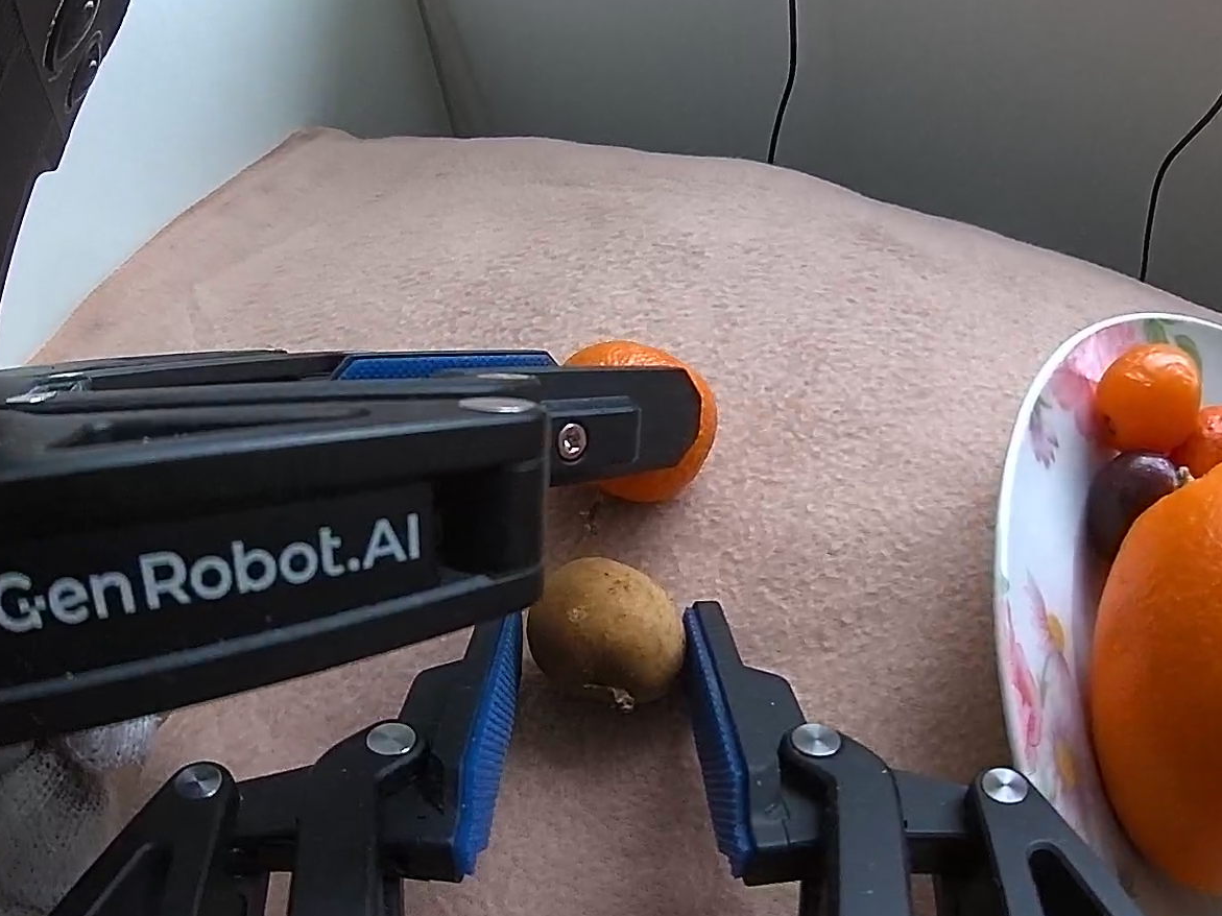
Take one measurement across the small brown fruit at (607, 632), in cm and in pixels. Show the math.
True span ≈ 2.3 cm
Edge pixels: (586, 690), (631, 568)
Span in the image = sqrt((631 - 586)^2 + (690 - 568)^2) = 130 px
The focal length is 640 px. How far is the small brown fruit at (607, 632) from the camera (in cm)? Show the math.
Distance from the camera = focal length * true span / span in the image = 640 * 2.3 / 130 = 11.3 cm
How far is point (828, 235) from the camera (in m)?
0.20
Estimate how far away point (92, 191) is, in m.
0.23
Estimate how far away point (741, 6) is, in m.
0.29
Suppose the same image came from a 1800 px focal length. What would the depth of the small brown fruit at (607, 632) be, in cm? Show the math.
Distance from the camera = focal length * true span / span in the image = 1800 * 2.3 / 130 = 31.8 cm
